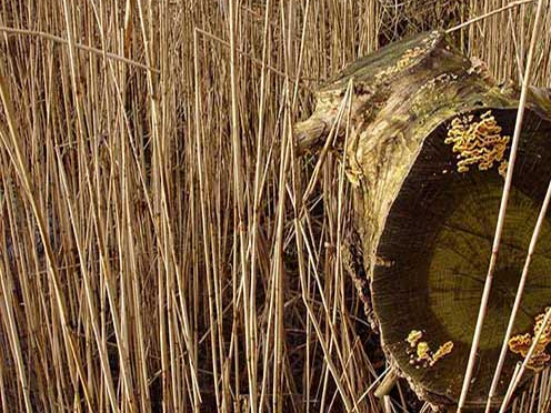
- the cut log at column 454, row 211 range from camera: 1.8 metres
